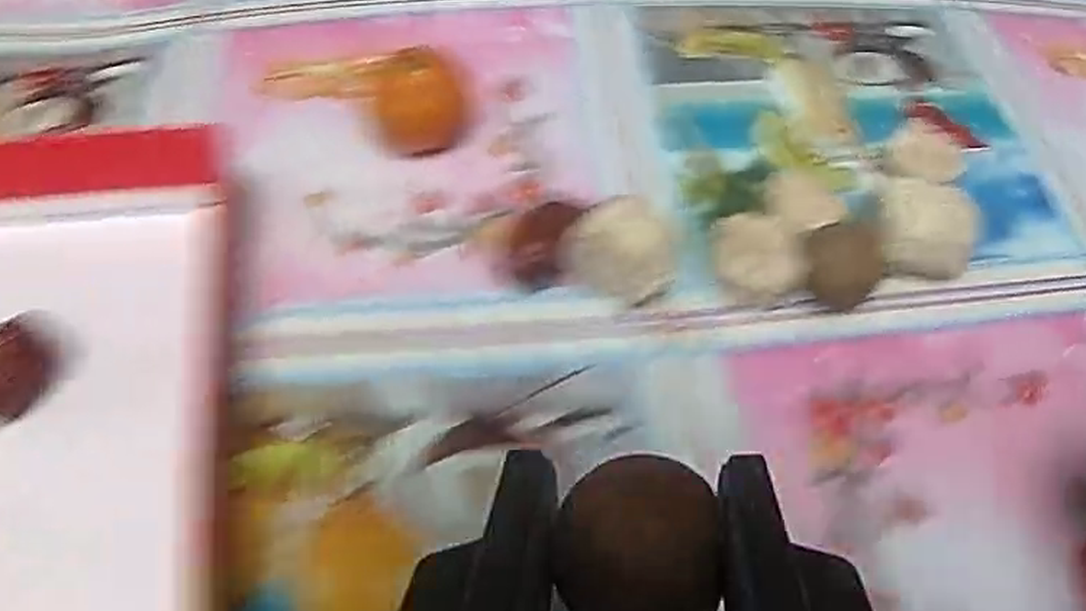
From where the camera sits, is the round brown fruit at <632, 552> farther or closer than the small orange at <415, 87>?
Closer
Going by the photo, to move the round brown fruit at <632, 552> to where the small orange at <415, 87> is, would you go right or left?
Left
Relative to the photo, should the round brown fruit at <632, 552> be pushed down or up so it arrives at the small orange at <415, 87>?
Up
